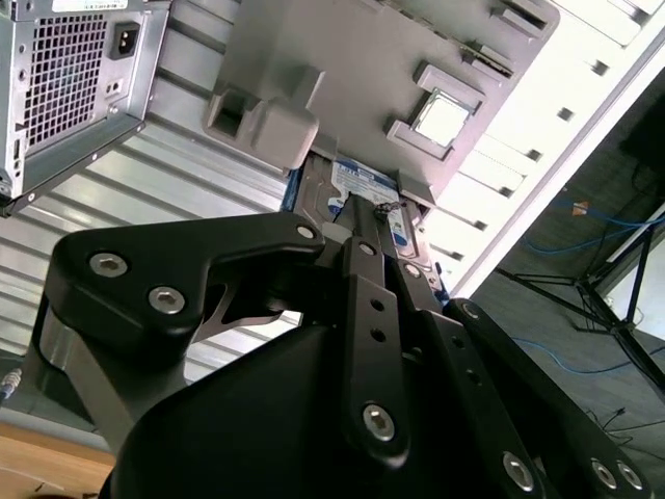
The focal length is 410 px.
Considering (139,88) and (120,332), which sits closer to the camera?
(120,332)

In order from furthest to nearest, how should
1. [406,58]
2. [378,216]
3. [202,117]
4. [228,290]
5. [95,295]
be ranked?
[202,117] > [406,58] > [378,216] > [228,290] > [95,295]

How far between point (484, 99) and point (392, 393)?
1.011 feet

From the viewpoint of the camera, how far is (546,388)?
0.097 metres

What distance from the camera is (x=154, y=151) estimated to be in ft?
1.222

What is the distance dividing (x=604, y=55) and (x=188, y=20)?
324mm

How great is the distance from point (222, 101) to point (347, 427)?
301 millimetres

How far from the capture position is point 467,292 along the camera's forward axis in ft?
1.442

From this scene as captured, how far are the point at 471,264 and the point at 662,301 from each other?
49.71 inches

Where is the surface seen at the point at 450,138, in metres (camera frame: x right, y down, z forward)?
(0.098, -0.089, 0.336)

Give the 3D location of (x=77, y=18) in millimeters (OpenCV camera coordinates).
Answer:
(-143, -129, 229)

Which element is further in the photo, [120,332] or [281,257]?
[281,257]

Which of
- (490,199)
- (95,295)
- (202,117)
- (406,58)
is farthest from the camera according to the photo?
(490,199)

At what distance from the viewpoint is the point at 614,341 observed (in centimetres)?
153.3

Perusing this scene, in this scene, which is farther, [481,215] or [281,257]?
[481,215]

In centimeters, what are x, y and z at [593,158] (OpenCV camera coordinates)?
(77.0, -26.0, 119.3)

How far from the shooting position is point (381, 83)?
32.8 cm

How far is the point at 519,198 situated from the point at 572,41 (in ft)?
0.435

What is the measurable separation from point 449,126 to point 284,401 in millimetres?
308

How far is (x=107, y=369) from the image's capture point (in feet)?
0.225

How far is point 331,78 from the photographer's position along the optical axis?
328 mm

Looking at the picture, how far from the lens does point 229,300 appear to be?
0.337ft

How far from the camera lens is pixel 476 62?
0.295 metres
